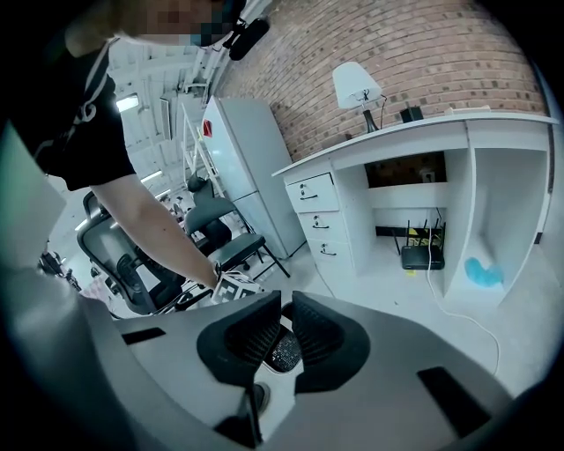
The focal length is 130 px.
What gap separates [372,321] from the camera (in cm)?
6.0

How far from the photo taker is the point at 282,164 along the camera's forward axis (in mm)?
1159

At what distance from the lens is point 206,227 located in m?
1.10

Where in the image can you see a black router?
[418, 256]

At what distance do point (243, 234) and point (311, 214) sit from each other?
0.62 m

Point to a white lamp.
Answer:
[358, 87]

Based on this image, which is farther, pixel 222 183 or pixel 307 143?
pixel 222 183

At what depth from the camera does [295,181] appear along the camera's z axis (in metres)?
0.71

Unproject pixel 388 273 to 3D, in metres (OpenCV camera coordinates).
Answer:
(0.635, 0.288, 0.667)

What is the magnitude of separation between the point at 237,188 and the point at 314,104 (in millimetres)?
972

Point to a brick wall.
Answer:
(424, 44)

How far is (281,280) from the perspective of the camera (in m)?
1.03

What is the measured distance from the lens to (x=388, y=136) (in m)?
0.29

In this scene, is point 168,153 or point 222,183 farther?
point 168,153

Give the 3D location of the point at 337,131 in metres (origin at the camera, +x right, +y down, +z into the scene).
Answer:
(0.411, -0.735, 0.866)

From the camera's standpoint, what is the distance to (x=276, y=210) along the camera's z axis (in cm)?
112.4

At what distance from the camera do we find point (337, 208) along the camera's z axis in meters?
0.61

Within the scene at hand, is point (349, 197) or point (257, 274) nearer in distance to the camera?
point (349, 197)

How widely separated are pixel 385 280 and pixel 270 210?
3.106 feet

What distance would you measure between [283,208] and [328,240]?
0.54 m
